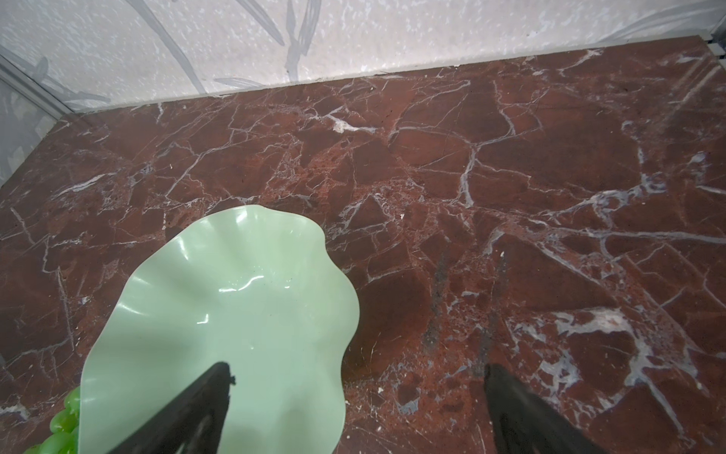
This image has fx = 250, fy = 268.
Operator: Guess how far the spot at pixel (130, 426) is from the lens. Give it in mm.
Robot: 203
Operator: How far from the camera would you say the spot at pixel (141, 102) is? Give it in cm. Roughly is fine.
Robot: 52
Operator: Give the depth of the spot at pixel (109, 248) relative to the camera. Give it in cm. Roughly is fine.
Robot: 36
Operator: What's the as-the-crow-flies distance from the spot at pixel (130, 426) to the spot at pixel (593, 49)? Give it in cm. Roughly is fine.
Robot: 62
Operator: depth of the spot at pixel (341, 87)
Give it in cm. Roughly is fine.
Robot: 40
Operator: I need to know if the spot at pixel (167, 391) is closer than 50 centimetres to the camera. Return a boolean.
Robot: true
